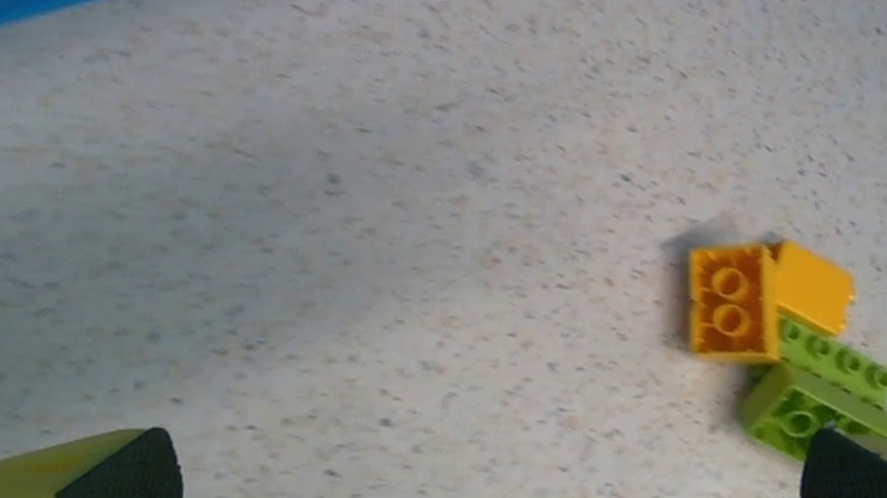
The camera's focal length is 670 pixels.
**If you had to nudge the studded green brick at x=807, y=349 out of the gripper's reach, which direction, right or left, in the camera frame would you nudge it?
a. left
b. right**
b.

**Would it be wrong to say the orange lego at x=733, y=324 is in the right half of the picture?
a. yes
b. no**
b.

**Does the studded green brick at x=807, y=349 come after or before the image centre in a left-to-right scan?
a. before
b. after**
b.

